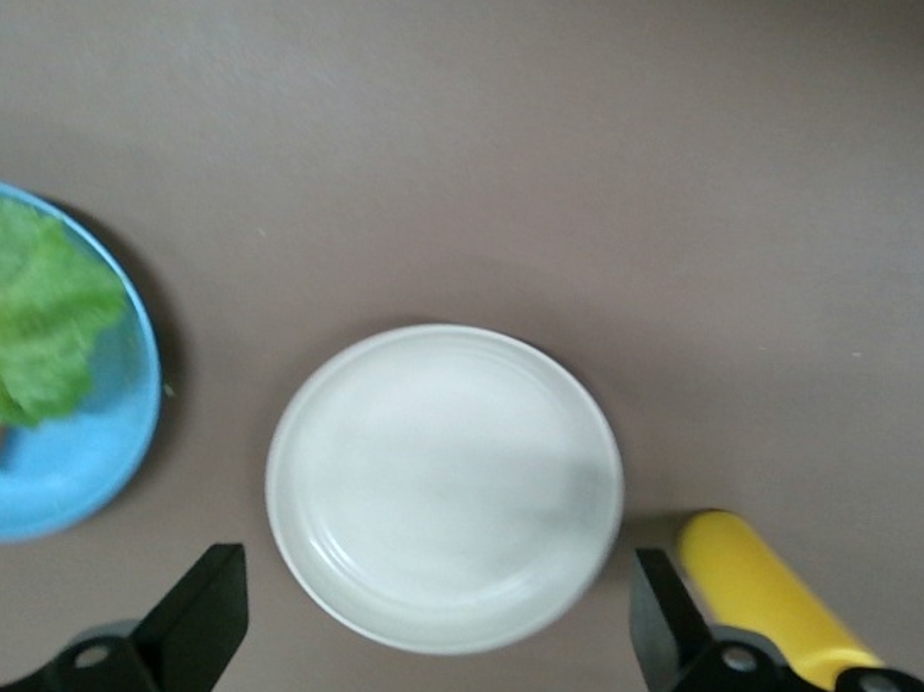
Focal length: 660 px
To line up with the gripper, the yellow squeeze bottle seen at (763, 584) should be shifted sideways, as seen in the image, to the left.
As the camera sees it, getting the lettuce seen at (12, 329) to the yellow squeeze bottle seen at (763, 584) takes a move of 385 mm to the right, 128 mm down and 7 mm back.
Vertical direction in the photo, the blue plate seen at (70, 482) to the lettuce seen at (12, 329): up.
